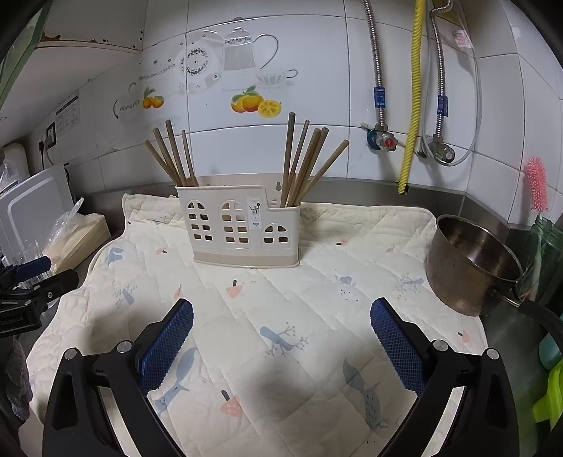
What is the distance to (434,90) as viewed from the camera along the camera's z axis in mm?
301

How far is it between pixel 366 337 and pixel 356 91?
417 millimetres

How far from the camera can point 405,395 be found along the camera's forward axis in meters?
0.152

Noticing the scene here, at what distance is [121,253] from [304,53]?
0.552m

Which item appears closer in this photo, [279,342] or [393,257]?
[279,342]

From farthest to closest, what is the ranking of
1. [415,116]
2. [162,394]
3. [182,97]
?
[182,97] → [415,116] → [162,394]

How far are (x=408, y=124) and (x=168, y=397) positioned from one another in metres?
0.585

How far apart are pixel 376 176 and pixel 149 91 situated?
0.546 m

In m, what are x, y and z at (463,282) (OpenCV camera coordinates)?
(0.252, 0.071, 0.221)

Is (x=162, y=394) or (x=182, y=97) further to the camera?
(x=182, y=97)

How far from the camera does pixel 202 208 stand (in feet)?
1.063

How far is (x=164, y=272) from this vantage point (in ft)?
1.147

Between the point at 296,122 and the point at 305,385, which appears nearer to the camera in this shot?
the point at 305,385

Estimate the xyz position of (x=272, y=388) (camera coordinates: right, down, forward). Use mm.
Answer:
(-9, 162, 180)

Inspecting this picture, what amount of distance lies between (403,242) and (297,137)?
302 millimetres

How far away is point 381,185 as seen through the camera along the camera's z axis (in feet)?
1.342

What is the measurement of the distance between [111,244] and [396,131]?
670mm

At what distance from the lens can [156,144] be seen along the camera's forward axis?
43.1cm

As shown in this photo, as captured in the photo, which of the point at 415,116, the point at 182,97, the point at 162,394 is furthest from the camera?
the point at 182,97

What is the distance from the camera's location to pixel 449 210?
0.407 meters

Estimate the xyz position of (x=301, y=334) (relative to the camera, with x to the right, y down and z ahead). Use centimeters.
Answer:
(2.4, 12.8, 24.5)

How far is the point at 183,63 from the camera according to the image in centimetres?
33.8

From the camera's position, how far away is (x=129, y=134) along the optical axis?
41.9cm
